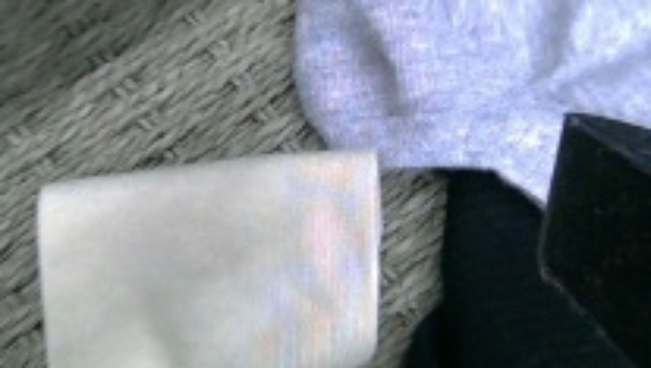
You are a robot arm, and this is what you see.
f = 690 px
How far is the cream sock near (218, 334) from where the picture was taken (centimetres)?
From the viewpoint of this photo, the cream sock near (218, 334) is 15.4 centimeters away.
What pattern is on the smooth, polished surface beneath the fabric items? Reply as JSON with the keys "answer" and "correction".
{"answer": null, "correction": "The surface is not smooth and polished; it has a rough, woven texture."}
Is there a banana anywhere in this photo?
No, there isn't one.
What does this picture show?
A blurry close-up shows cream, light grey and very dark fabric items on a woven grey-brown surface, with a black object at the right edge.
